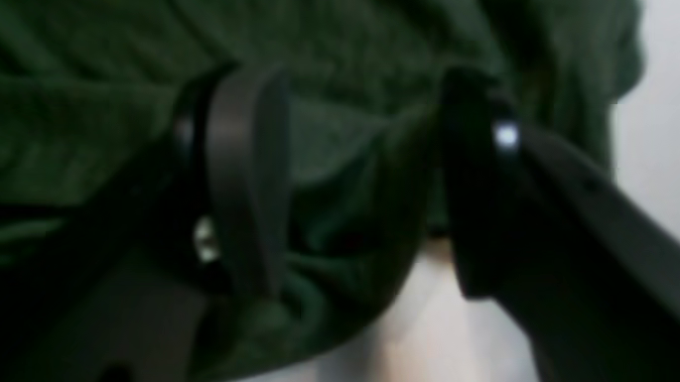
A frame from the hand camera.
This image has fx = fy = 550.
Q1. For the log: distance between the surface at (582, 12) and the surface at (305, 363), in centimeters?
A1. 13.2 cm.

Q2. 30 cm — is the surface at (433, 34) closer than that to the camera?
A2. Yes.

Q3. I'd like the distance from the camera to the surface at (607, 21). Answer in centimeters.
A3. 13.6 cm.

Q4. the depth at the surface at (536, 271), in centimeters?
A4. 8.1 cm.

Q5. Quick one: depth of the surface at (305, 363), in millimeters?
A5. 178 mm.

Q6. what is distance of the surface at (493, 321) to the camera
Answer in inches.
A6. 6.5 in.

